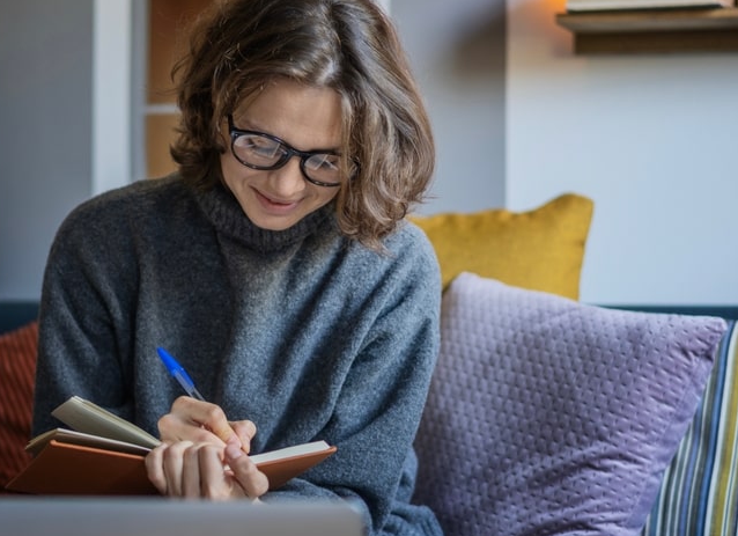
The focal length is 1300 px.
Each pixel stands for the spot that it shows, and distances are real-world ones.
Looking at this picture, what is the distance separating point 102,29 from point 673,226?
1.23 meters

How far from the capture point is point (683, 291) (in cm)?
244

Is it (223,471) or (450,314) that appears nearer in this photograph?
(223,471)

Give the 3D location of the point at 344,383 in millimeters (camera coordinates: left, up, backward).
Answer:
(33, -153, -1711)

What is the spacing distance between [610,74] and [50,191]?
1164 millimetres

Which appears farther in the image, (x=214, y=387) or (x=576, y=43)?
(x=576, y=43)

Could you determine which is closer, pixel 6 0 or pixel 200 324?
pixel 200 324

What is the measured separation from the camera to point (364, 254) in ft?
5.82

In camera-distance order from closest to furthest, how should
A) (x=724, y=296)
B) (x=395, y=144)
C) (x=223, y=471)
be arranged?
(x=223, y=471) → (x=395, y=144) → (x=724, y=296)

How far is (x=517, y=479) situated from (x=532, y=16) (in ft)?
3.38

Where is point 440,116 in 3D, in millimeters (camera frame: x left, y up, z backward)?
(-138, 294, -2529)

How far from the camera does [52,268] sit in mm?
1769

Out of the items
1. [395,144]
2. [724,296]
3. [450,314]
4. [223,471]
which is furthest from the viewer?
[724,296]

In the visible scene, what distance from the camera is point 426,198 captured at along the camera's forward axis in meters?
1.92

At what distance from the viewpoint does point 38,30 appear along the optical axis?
273 cm

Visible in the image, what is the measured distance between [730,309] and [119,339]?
1.00 metres

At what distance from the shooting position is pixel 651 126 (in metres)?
2.43

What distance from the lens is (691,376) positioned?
180 centimetres

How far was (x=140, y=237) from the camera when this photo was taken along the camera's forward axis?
1780 mm

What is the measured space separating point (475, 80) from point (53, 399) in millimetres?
1147

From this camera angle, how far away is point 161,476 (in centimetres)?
134

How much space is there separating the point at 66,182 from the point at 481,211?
0.88 metres

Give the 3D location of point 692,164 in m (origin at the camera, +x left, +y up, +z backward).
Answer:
(-0.60, 0.19, -2.42)
